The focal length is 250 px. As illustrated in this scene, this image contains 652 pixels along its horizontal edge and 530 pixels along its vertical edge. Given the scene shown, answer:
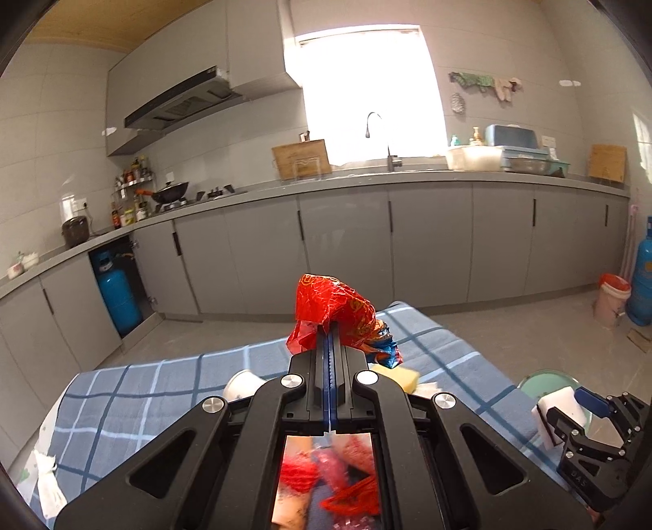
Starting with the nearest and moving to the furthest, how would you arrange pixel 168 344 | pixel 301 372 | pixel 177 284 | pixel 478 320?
pixel 301 372, pixel 478 320, pixel 168 344, pixel 177 284

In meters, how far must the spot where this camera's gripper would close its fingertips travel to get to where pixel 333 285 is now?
0.027

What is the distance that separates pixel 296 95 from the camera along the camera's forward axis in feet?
4.792

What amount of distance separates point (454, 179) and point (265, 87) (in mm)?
1287

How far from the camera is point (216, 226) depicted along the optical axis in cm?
129.8

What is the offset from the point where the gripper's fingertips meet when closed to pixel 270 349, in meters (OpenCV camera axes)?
(-0.103, 0.127, 0.341)

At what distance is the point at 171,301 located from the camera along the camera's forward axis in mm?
1561

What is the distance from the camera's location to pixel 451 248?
1.135 metres

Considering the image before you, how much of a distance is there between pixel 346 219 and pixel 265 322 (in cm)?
79.4

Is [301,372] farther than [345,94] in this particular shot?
No

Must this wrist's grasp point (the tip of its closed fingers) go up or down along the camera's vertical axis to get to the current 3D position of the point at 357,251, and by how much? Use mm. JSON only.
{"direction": "up", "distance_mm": 114}

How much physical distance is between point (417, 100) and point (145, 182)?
2.342 meters

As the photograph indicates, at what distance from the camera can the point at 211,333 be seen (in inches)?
57.42

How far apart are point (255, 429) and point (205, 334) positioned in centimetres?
162.4

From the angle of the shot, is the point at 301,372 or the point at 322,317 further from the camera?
the point at 322,317

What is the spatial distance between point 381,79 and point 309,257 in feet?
4.346

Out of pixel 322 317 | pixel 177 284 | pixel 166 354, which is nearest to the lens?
pixel 322 317

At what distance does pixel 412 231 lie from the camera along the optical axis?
3.740 ft

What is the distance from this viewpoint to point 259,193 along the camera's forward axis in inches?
46.79

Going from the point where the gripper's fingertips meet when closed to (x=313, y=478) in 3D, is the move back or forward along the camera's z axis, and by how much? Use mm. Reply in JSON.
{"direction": "forward", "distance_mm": 63}

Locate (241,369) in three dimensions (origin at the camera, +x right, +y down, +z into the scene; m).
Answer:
(-0.154, 0.190, 0.426)

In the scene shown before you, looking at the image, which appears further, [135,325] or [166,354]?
[135,325]

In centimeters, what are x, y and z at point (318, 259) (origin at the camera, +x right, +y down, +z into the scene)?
(-2.3, -3.9, 127.1)

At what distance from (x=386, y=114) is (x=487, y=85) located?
0.836 metres

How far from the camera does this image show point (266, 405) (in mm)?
67

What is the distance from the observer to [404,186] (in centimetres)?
106.9

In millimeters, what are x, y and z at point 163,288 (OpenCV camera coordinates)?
(-1138, 151, 1534)
